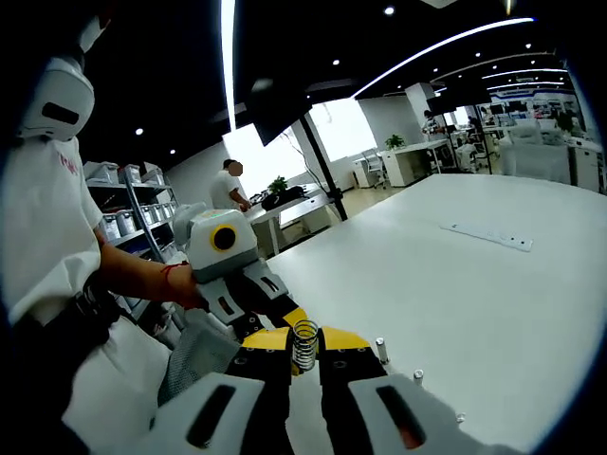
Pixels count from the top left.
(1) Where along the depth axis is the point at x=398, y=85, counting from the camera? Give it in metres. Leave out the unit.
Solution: 4.252
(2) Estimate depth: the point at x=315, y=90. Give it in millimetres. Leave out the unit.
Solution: 4058
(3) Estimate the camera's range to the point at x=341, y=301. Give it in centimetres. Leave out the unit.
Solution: 41.5
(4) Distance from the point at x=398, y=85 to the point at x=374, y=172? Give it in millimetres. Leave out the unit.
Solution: 3167
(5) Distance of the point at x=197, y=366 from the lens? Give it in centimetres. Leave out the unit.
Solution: 22.9
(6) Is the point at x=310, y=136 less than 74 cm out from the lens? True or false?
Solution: false
